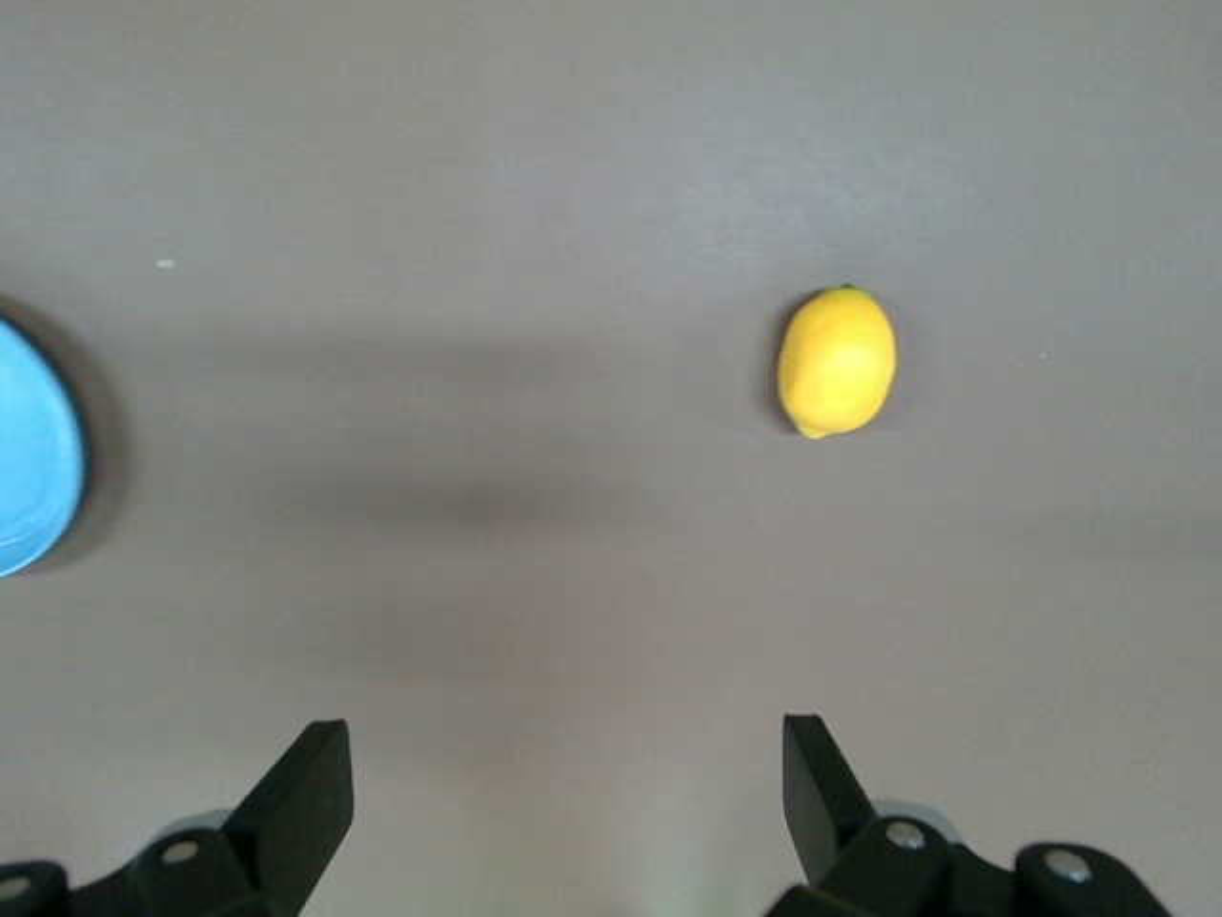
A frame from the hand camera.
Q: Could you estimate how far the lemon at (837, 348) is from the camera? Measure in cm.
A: 41.4 cm or so.
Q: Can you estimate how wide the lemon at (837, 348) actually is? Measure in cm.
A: Just about 6.4 cm.
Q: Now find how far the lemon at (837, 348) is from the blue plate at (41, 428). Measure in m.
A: It's about 0.509 m.
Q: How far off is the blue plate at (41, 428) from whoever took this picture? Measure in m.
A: That's 0.481 m.
